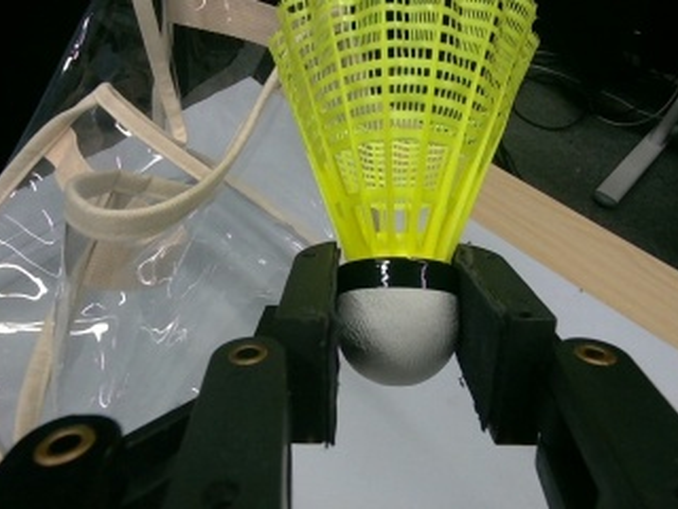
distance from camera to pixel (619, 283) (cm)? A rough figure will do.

approximately 38 cm

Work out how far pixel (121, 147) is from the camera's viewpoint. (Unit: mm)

approximately 315 mm

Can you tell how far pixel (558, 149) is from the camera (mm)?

approximately 1429 mm

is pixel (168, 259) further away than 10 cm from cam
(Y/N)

Y

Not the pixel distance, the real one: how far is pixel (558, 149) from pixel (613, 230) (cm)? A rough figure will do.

approximately 33 cm

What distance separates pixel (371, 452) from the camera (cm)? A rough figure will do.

approximately 28 cm

